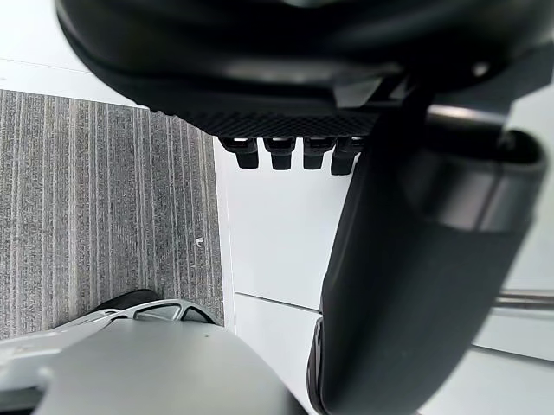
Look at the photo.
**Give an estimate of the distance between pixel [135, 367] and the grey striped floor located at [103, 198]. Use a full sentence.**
distance from pixel [135, 367] to the grey striped floor located at [103, 198] is roughly 48.4 centimeters

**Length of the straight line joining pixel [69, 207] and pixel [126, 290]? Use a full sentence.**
The direct distance between pixel [69, 207] and pixel [126, 290] works out to 19.0 centimeters.

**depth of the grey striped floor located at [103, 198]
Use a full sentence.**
From the lens, the grey striped floor located at [103, 198] is about 52.0 centimeters away.

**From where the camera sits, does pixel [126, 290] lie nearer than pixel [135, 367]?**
No.

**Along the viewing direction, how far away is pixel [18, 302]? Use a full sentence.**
The depth of pixel [18, 302] is 43.7 centimeters.

